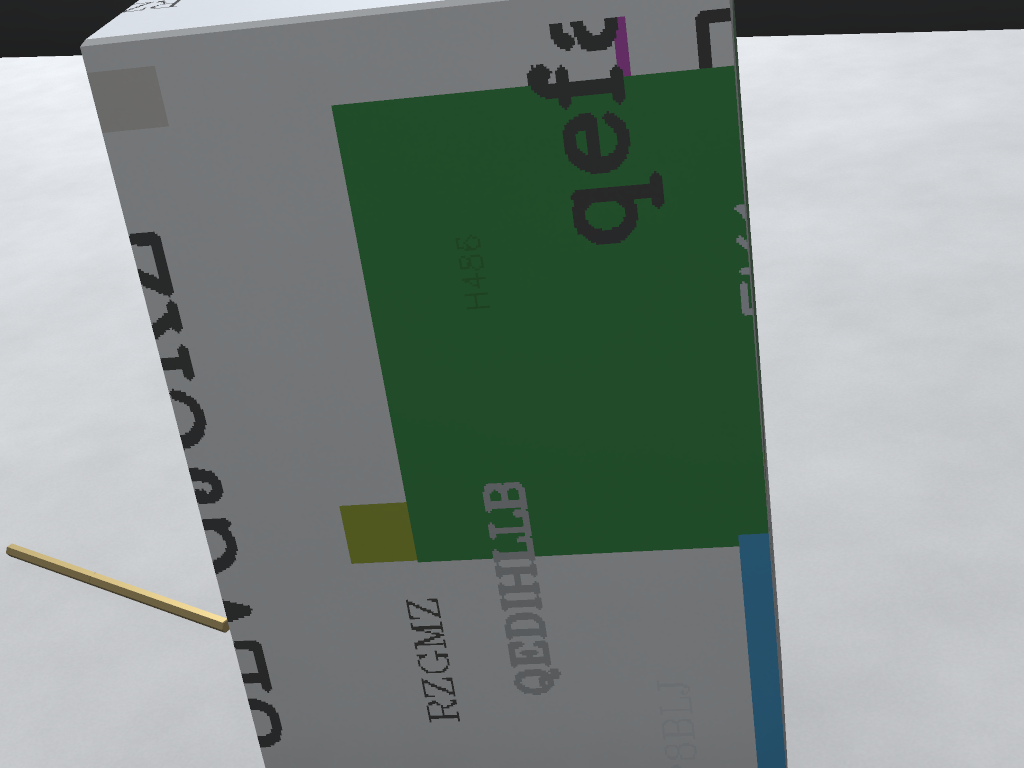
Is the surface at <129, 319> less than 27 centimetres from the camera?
no
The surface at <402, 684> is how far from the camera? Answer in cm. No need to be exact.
28
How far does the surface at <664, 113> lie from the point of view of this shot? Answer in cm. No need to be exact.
23
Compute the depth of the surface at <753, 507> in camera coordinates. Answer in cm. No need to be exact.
25
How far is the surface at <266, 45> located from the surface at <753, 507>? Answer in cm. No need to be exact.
10
